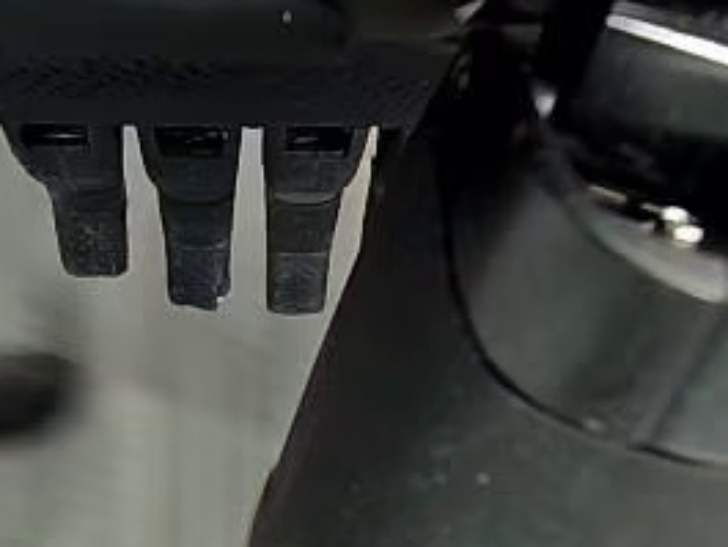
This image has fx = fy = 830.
How much distance separates the camera from the surface at 435,298, in cm? Answer in JSON.
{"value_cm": 6.2}
Find the real distance, not the image one, between the surface at 435,298 and the surface at 473,369. In cm, please. Answer in JSON.
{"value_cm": 0.6}
Which has the larger distance to the camera, the surface at 309,180 or the surface at 402,75? Answer in JSON.
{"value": "surface at 309,180"}
Checking: how far is the surface at 440,391 from my camera right now, in cm? Answer in JSON.
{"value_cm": 6.3}
In the actual world, the surface at 402,75 is how far from the surface at 309,180, in cm? Answer in JSON.
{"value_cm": 5.3}
is the camera less than 10 cm away from the surface at 358,449
Answer in JSON.
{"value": true}
depth from camera for the surface at 473,369
In cm, please. Answer in JSON.
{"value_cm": 6.2}
